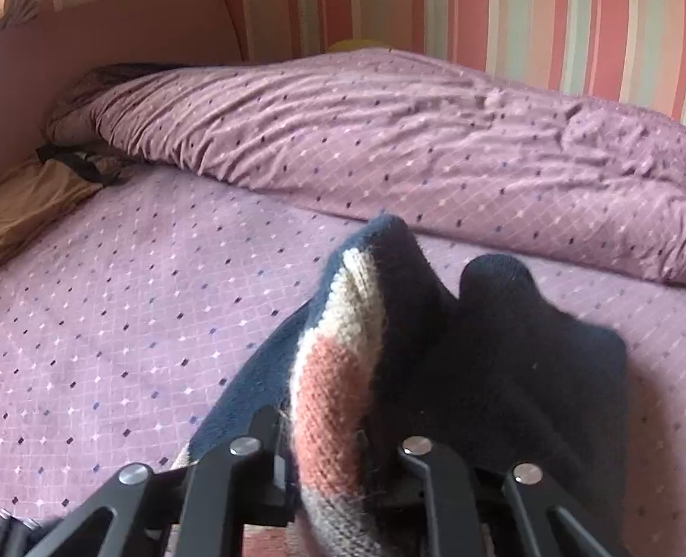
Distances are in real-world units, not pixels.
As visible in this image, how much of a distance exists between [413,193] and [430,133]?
0.109 metres

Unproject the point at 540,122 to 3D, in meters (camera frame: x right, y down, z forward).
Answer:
(0.336, -0.262, 0.511)

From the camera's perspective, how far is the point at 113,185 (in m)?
0.707

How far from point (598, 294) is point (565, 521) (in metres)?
0.459

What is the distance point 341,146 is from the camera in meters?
0.509

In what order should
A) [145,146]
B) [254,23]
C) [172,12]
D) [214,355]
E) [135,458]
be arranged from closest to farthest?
[135,458], [214,355], [145,146], [172,12], [254,23]

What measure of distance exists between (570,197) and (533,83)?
0.966 meters

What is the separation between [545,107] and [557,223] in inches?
10.89

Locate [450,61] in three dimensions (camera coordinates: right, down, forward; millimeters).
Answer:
(410, -812, 1155)

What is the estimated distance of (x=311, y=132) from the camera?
529 mm

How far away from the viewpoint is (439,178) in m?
0.469

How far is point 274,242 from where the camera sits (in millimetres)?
502

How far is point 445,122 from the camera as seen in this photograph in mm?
513

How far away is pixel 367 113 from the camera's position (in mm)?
527

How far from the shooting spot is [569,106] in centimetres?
53.8

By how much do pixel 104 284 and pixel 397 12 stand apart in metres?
1.330

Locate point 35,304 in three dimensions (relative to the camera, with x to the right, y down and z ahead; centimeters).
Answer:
(-47.1, 4.0, 41.3)

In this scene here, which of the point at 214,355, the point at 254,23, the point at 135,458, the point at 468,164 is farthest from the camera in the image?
the point at 254,23

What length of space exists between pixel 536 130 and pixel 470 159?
0.544 feet

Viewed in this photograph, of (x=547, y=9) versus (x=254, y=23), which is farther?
(x=254, y=23)

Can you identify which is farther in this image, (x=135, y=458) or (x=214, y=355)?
(x=214, y=355)

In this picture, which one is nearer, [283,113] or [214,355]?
[214,355]

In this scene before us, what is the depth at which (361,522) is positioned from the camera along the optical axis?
6.6cm
